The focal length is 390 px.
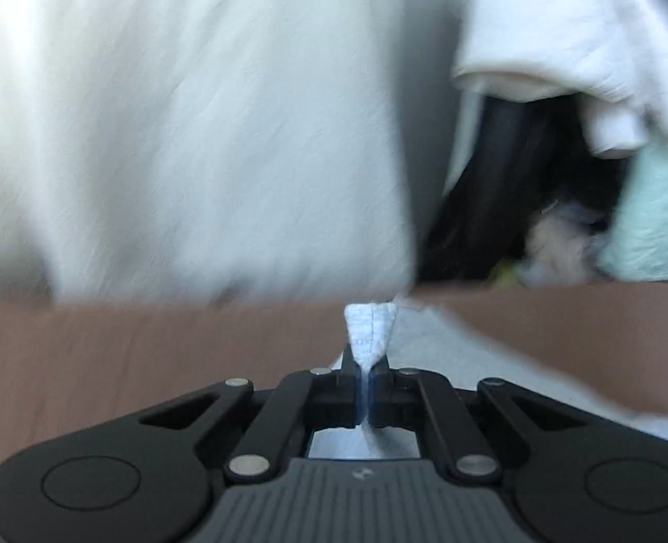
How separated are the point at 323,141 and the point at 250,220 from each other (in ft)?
0.356

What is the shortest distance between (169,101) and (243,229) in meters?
0.153

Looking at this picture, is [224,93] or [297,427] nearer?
[297,427]

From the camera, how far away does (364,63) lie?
1.100 ft

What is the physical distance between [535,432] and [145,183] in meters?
0.389

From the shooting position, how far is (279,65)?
0.321 m

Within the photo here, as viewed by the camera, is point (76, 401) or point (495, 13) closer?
point (76, 401)

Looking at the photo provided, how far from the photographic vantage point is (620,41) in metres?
0.251

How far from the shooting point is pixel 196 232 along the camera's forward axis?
384 millimetres

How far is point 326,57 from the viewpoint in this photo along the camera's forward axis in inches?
12.73

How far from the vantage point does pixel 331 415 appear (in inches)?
3.79

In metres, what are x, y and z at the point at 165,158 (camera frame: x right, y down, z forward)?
(-0.167, -0.111, 0.346)

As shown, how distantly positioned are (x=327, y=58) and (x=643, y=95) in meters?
0.326

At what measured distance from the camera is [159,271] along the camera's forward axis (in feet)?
1.293

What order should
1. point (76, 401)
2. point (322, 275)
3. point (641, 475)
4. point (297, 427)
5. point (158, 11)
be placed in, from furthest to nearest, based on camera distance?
point (322, 275) > point (158, 11) > point (76, 401) > point (297, 427) > point (641, 475)

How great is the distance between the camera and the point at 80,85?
0.292 meters

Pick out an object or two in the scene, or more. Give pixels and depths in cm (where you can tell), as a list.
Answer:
- white curtain [174, 123]: 33.2 cm
- white garment [371, 329]
- white quilted jacket [563, 35]: 26.9 cm

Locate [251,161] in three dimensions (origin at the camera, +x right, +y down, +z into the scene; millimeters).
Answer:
(-81, -106, 361)
